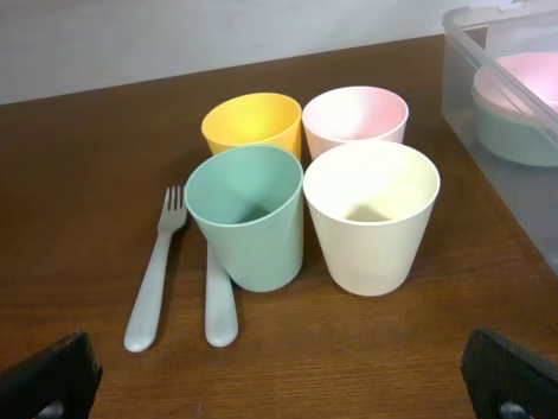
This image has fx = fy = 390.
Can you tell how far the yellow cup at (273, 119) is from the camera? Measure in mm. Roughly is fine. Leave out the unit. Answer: 330
